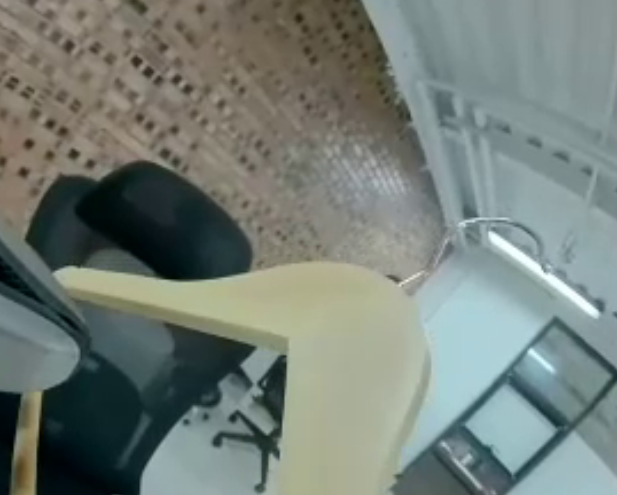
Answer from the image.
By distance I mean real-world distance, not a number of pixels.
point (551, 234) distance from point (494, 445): 2.97 m
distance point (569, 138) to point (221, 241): 2.72 m
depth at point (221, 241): 0.78 m
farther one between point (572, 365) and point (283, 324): Point (572, 365)
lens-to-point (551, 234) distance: 3.87 m
